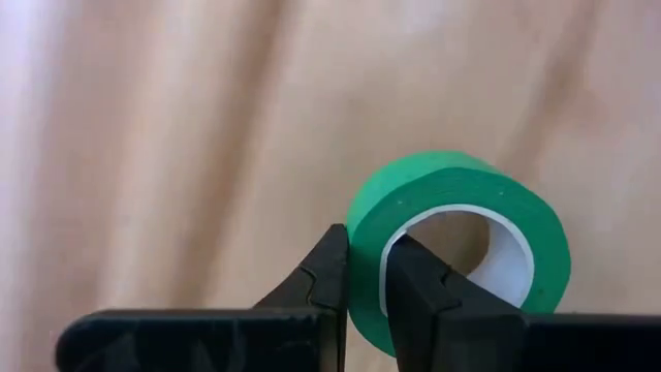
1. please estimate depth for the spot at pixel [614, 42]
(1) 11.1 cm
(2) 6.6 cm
1
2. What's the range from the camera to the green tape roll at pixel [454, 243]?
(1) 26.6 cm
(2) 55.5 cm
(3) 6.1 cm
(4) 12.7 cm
4
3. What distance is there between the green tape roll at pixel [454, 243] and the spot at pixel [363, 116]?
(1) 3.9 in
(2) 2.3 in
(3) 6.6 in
2
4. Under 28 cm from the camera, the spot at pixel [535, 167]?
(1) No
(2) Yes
2
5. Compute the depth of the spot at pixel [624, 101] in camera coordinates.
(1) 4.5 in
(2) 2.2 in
1
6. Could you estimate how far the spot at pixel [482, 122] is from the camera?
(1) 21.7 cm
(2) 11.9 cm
2
